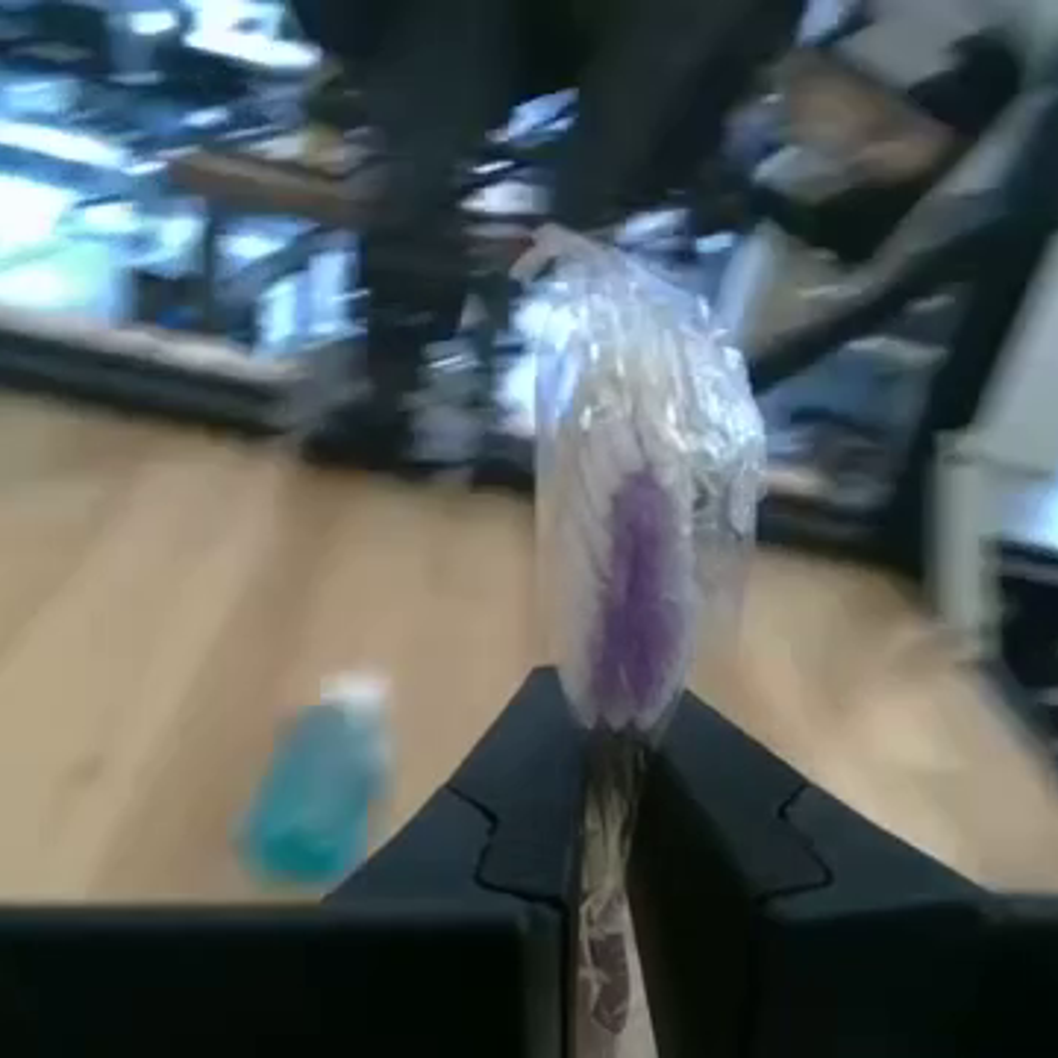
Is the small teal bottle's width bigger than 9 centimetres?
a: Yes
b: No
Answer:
b
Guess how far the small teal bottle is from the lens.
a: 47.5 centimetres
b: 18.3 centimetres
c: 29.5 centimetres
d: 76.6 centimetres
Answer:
c
